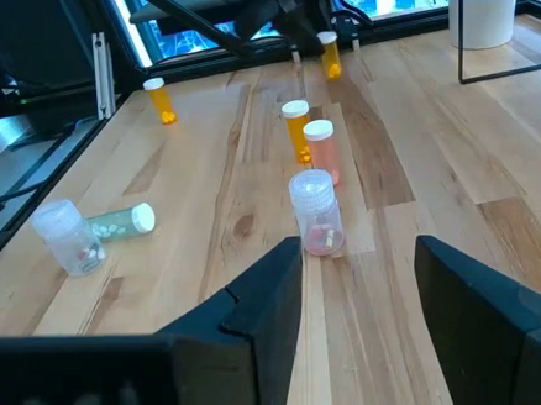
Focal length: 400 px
1. lateral delta fingertips to the pink bottle
Left by 2.0 centimetres
2. How far must I push the gripper forward so the fingertips line up with the pink bottle?
Approx. 24.5 centimetres
